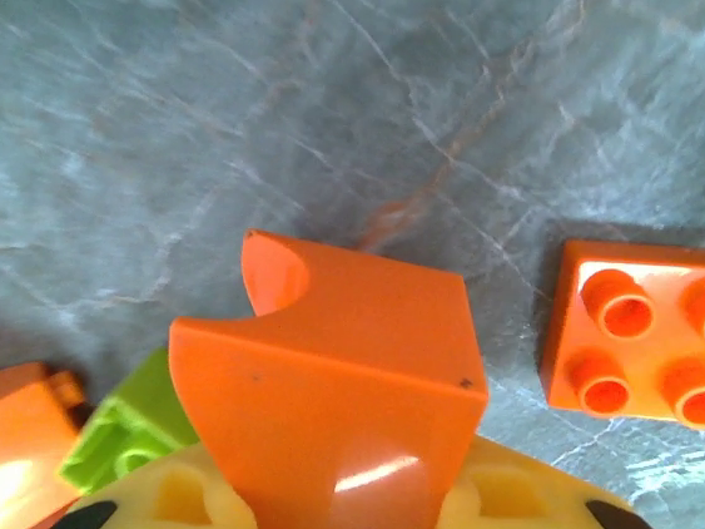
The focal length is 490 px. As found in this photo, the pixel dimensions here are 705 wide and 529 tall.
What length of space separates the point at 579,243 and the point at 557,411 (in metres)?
0.04

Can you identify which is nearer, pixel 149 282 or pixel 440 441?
pixel 440 441

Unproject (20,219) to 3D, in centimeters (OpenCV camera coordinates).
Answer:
(-7.6, -1.0, 11.0)

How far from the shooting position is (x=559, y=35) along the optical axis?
7.8 cm

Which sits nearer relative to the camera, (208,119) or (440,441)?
(440,441)

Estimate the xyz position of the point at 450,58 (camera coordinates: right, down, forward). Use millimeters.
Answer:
(16, -35, 82)

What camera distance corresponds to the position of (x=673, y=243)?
8.7 cm

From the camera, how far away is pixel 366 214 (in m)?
0.10

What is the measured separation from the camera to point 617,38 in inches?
3.01

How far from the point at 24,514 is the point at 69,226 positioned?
68 millimetres

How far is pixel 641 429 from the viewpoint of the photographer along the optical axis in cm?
10.3

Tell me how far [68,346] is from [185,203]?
0.06 metres

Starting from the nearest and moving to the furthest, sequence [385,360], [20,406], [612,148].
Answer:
[385,360] < [612,148] < [20,406]

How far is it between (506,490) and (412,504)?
0.046 feet

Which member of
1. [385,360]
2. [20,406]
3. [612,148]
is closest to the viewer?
[385,360]

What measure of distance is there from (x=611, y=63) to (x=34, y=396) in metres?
0.14

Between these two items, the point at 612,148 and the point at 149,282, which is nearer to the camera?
the point at 612,148

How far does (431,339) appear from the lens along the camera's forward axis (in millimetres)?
67

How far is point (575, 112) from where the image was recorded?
8.2 centimetres

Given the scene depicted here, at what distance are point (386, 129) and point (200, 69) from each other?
0.04m

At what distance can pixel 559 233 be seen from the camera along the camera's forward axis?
0.09 metres

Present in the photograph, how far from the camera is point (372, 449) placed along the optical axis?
6.4 centimetres

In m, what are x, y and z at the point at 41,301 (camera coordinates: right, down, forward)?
(-0.076, 0.009, 0.118)
